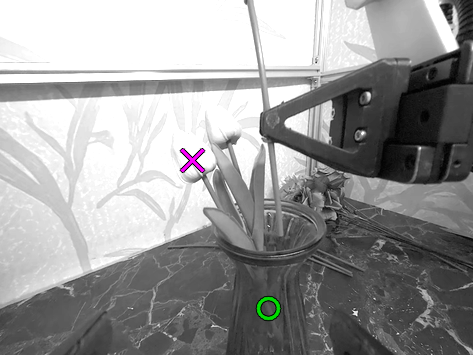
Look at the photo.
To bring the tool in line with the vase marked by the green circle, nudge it right.
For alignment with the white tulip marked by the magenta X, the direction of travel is left.
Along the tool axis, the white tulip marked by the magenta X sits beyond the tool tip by 11.0 cm.
